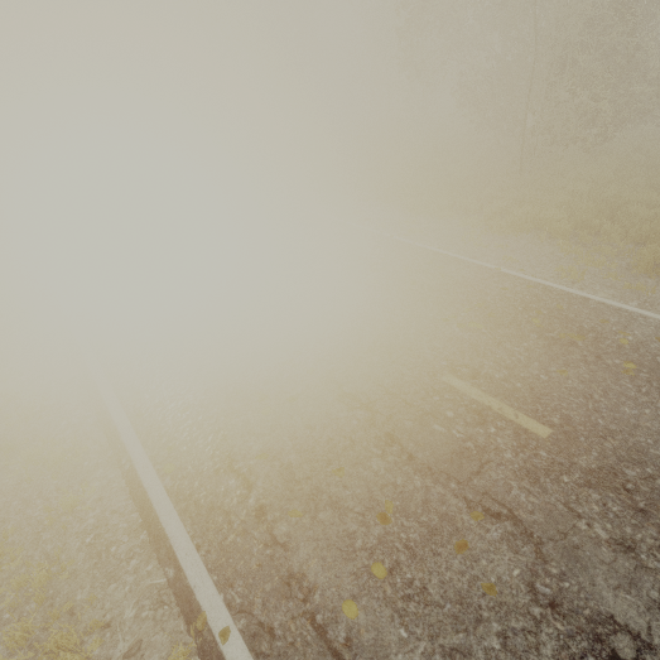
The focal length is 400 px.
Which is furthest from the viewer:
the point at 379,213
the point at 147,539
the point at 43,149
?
the point at 43,149

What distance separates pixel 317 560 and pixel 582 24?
16063mm

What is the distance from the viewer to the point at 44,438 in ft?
19.3

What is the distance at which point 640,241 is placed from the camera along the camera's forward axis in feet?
29.4

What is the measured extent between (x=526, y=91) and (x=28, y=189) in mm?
24320

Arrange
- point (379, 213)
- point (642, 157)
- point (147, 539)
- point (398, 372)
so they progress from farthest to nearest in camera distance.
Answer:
point (642, 157), point (379, 213), point (398, 372), point (147, 539)

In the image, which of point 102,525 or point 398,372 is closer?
point 102,525

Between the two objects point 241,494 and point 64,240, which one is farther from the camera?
point 64,240

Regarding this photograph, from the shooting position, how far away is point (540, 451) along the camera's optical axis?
4.16 meters

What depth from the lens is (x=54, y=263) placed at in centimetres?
1175

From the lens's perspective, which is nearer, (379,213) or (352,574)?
(352,574)

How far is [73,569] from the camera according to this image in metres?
4.13

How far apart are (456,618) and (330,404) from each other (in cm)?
278

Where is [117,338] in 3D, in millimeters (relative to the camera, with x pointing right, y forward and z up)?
(-3823, 7643, -180)

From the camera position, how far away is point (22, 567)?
424 cm

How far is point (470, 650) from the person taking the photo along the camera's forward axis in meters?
2.84

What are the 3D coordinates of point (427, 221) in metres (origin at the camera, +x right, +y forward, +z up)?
(2.87, 11.74, 3.14)

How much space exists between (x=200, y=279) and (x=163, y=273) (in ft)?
3.96

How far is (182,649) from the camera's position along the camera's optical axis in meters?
3.22

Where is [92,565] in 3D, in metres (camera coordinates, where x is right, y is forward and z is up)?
(-2.36, 4.13, -2.37)

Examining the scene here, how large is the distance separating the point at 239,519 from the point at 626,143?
20.5 metres

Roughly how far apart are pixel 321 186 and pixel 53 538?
14.4 meters
